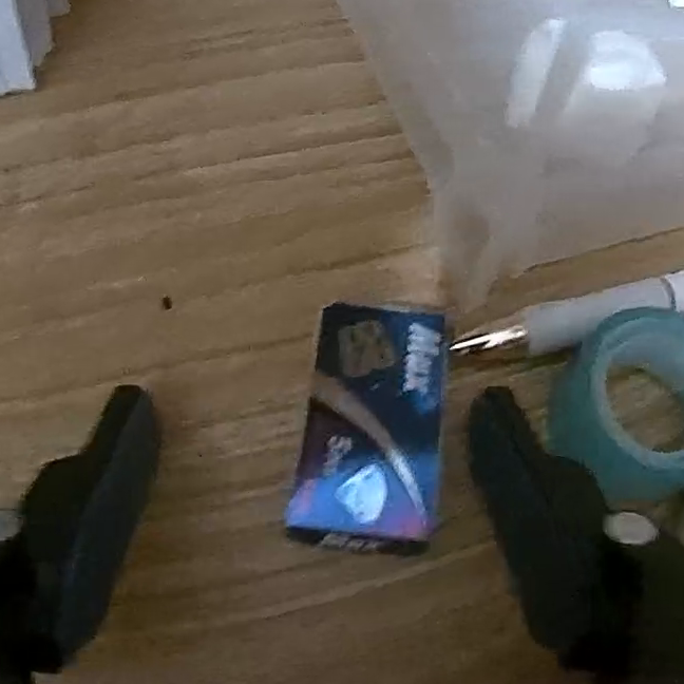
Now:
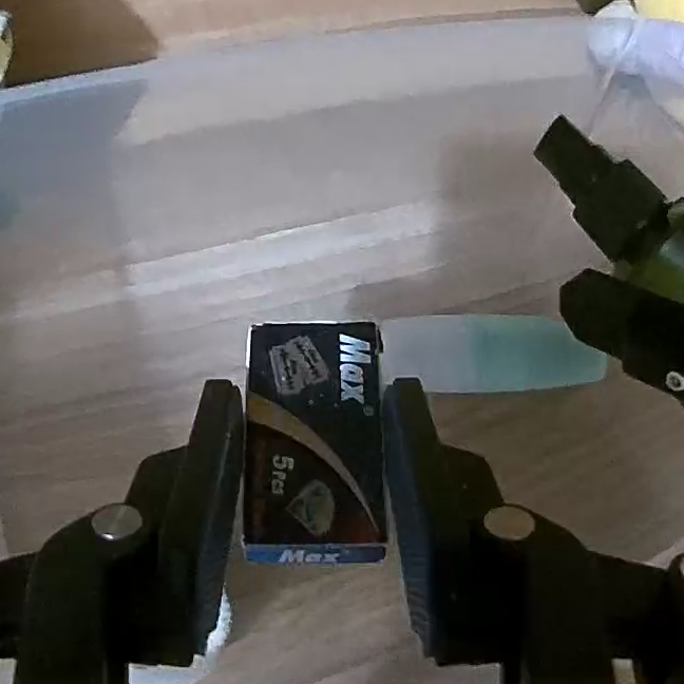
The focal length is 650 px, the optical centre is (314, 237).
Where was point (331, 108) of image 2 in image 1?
out of view
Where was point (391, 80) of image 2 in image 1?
out of view
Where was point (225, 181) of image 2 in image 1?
out of view
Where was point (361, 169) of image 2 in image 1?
out of view
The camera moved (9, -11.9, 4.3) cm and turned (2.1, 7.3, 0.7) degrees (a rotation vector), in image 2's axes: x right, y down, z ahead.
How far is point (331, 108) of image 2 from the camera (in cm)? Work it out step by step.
Match in image 1: out of view, so can't triangulate
Depth by eye ≈ 18.5 cm
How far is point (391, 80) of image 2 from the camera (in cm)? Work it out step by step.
Match in image 1: out of view, so can't triangulate
Depth by eye ≈ 18.5 cm
